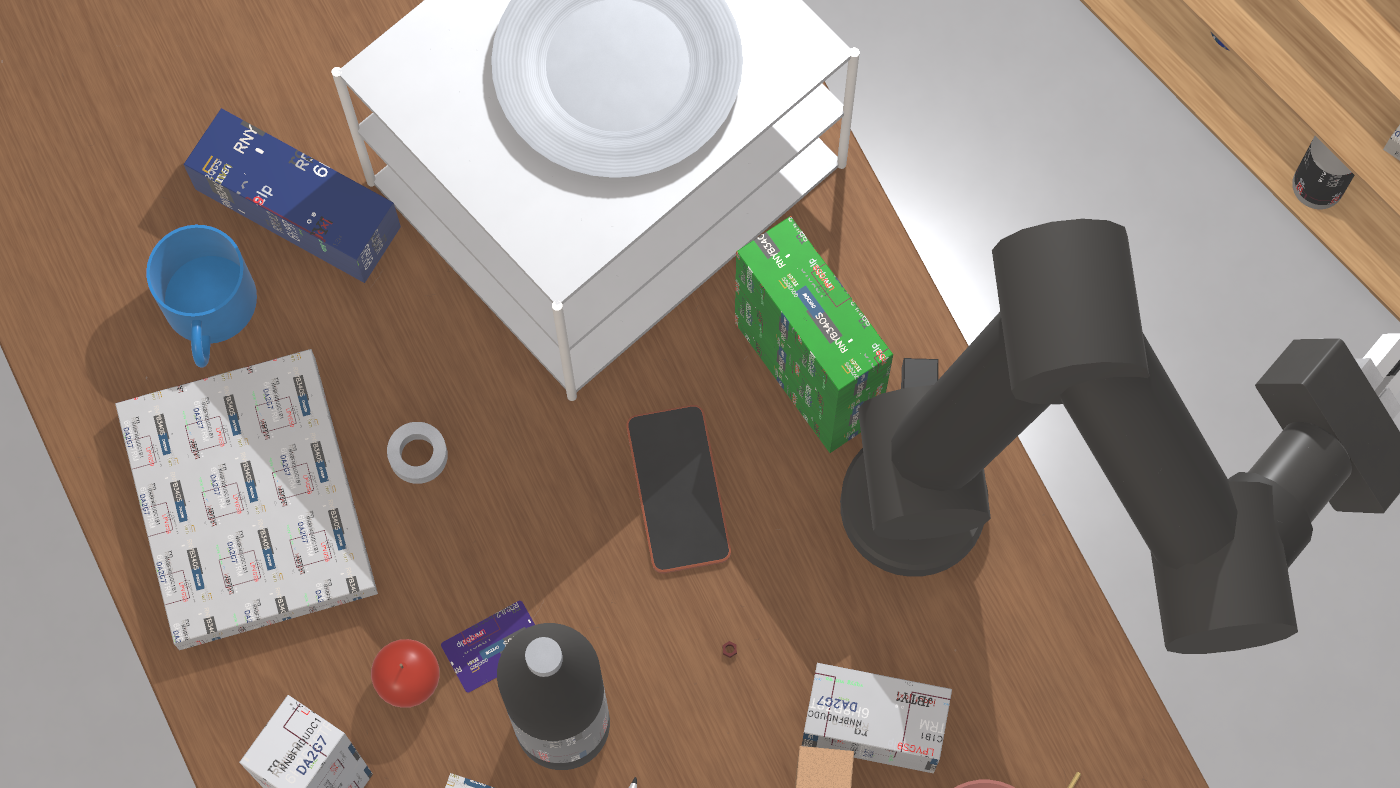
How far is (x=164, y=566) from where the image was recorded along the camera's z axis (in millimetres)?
2700

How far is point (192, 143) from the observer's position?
9.364ft

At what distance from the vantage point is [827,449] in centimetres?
275.8

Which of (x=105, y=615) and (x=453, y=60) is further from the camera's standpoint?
(x=105, y=615)

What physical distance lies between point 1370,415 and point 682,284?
73.1 cm

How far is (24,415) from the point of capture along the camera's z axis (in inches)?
136.81

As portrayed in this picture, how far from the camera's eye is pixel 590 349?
278.2 centimetres

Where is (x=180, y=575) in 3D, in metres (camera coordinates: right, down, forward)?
(-0.482, 0.168, 2.697)

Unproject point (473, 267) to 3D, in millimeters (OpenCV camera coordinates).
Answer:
(-218, -122, 2807)

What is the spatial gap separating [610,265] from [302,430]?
1.104 ft

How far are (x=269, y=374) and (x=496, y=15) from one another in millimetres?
422

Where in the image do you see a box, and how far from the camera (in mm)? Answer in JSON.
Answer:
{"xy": [292, 195], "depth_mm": 2764}

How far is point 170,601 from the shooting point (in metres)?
2.690

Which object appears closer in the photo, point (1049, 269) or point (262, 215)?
point (1049, 269)

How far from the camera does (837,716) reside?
2.610 meters

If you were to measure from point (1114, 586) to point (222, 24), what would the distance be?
1.241 metres

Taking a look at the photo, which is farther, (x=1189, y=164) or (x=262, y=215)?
(x=1189, y=164)

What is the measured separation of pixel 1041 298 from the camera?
217.2cm
